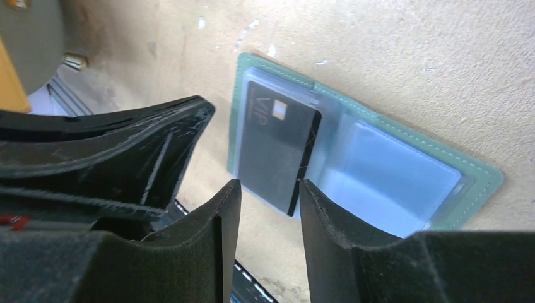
Query: Distance the end effector must still advance to draw even with the black credit card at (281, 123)? Use a full sentence.
Result: The axial distance from the jaws to the black credit card is 1.5 in.
Query: how much left or right till im lined up with the black credit card
Use a full sentence.
Result: Seen from the wrist camera, the black credit card is offset from the fingertips by 0.3 in to the right.
